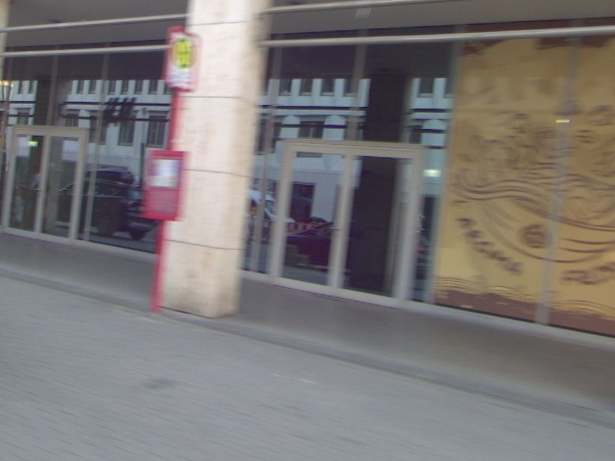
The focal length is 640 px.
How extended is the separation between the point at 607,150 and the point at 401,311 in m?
3.44

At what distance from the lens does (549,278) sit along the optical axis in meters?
9.14

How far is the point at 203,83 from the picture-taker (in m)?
7.60

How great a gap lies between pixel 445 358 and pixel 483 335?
2226 millimetres

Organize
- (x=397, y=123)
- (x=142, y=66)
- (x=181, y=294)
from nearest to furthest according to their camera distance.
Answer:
(x=181, y=294), (x=397, y=123), (x=142, y=66)

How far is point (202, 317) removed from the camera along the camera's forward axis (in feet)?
24.7

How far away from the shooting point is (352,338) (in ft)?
24.7

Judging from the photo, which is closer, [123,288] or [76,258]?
[123,288]

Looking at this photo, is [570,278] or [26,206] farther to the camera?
[26,206]

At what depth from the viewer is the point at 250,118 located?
7.71m

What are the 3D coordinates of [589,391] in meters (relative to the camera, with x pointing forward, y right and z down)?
(6.46, 2.60, 1.44)

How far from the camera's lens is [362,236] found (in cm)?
1329

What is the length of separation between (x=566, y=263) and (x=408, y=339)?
8.57ft

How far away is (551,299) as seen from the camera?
9140mm

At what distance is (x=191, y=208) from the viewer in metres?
7.66

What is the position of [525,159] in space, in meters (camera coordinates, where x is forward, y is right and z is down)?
(9.30, 2.94, -0.95)

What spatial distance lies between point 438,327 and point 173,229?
3.96 m

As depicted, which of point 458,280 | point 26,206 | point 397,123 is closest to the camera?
point 458,280

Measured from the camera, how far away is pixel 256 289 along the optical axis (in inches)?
414

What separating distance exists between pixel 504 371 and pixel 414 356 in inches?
34.5

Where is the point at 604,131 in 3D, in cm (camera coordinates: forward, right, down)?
(891, 380, -124)

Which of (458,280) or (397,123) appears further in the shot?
(397,123)

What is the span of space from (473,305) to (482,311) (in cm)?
14
